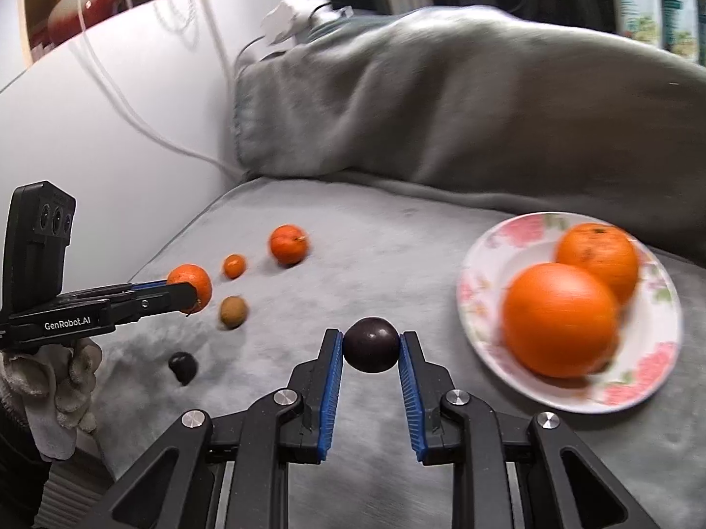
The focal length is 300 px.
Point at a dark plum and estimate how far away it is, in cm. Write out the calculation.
Location: (371, 351)
Opposite edges: (371, 317), (371, 373)
Size in pixels = 373 - 317 = 56 px
Physical size ≈ 2.3 cm
Depth = focal length * physical size / size in pixels = 300 * 2.3 / 56 = 12.3 cm
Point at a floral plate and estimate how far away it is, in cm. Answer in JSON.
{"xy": [483, 267], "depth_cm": 21.7}
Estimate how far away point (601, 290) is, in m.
0.13
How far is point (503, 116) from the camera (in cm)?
23.4
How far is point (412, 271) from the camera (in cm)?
26.4
